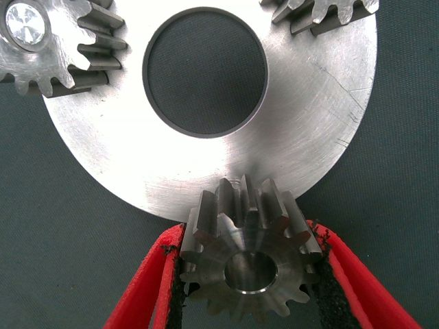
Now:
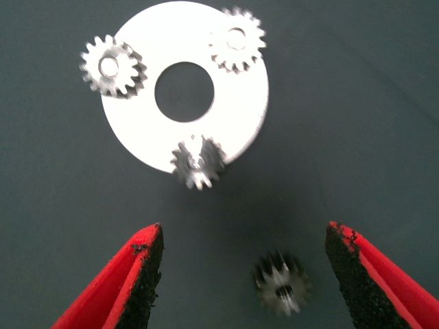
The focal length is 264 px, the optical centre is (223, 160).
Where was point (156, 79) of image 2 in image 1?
[144, 48]
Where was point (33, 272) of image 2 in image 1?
out of view
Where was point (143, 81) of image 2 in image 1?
[121, 56]
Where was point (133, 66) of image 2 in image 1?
[83, 20]
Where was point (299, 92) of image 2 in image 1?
[433, 68]
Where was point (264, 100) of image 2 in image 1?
[365, 88]
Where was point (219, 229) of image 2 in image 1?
hidden
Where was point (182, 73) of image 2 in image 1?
[198, 34]
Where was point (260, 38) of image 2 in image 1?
out of view
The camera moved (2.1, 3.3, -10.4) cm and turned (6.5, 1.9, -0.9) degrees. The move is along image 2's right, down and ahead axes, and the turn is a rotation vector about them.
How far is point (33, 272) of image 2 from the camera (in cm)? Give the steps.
Same point in image 1: out of view, so can't triangulate
Depth by eye ~ 24.7 cm
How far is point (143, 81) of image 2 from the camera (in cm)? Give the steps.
Same point in image 1: (121, 56)
Lens distortion: small
With the camera's turn undone = (121, 56) rotated by (-6.5, -1.9, 0.9) degrees = (116, 87)
Disparity in x = 116 - 143 = -27 px
Pixels from centre = 116 - 223 = -107 px
Depth = (focal length * move right - pixels from centre * move ahead) / disparity = (264 * 2.1 - (-107) * (-10.4)) / (-27) = (554.4 - 1112.8) / (-27) = -558.4 / (-27) = 20.7 cm
